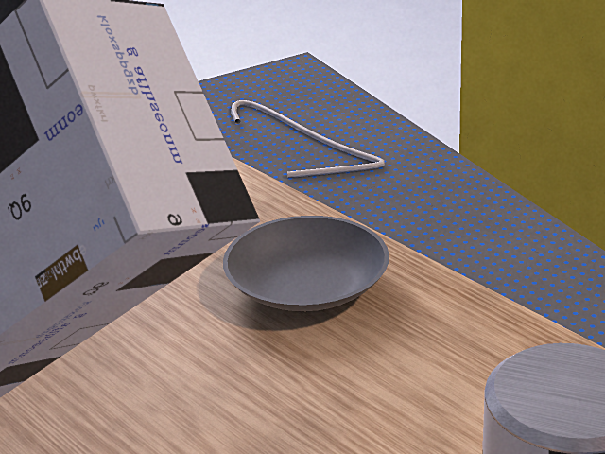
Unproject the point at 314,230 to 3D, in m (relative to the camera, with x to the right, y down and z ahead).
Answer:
(0.008, 0.002, 0.863)

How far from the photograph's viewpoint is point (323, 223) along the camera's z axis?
86.2 centimetres

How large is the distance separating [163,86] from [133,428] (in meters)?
0.310

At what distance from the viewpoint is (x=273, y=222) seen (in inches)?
33.88

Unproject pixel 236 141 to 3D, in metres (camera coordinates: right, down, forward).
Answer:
(-0.052, -0.068, 1.017)

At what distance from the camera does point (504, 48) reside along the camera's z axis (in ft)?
3.943

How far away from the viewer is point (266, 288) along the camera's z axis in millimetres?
824

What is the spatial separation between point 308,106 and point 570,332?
1.209 feet

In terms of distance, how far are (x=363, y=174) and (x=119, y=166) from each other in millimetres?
553

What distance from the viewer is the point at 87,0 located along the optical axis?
0.447 m

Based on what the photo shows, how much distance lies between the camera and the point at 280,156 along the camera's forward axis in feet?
3.252

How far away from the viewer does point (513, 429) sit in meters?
0.538

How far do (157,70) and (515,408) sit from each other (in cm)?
21.4

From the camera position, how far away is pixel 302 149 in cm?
99.9

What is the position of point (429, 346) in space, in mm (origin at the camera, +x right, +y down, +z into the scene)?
(76, 72, 769)

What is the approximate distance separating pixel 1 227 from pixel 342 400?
12.74 inches

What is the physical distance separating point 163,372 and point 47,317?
305 mm

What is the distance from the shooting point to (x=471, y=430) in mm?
702
